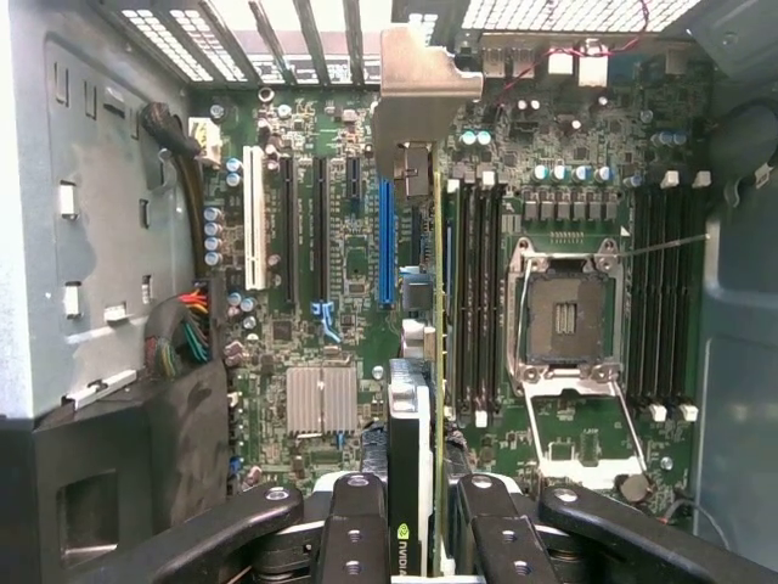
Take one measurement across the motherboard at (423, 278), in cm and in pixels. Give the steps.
Real size ≈ 30.9 cm
Opposite edges: (223, 273), (700, 285)
Apparent size = √((700 - 223)² + (285 - 273)²) = 477 px
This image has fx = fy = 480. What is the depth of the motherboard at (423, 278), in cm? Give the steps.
Depth = focal length · real size / apparent size = 480 · 30.9 / 477 = 31.1 cm
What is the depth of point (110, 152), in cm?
21.1
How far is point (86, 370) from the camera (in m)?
0.193
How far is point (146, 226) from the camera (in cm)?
24.5
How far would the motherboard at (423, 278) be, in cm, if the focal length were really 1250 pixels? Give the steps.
Depth = focal length · real size / apparent size = 1250 · 30.9 / 477 = 81.0 cm
